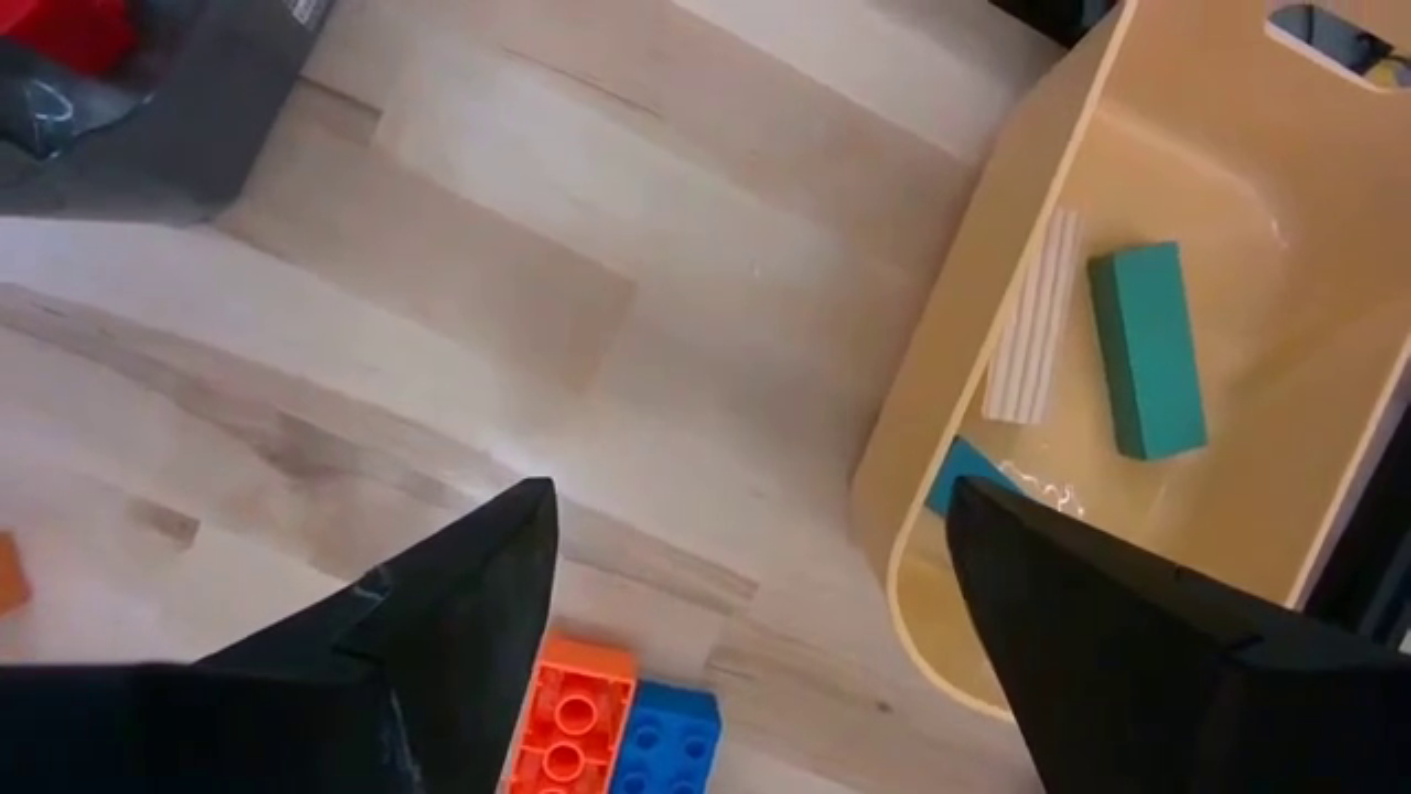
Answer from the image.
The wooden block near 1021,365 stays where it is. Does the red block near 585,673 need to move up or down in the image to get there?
up
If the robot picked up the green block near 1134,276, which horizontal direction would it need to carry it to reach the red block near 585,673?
left
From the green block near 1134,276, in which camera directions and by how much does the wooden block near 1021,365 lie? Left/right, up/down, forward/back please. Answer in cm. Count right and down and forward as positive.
(-3.9, 3.0, -0.1)
